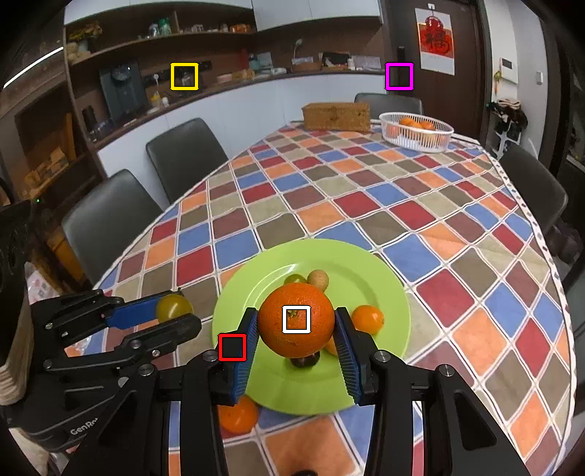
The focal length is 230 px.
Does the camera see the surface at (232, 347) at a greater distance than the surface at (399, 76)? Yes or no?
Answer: no
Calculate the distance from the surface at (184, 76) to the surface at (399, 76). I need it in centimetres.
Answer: 183.1 cm
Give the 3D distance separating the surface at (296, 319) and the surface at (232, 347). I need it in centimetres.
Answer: 3.3 cm
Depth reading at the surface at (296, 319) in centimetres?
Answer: 10.4 cm
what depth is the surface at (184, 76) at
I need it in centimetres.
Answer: 108.6 cm
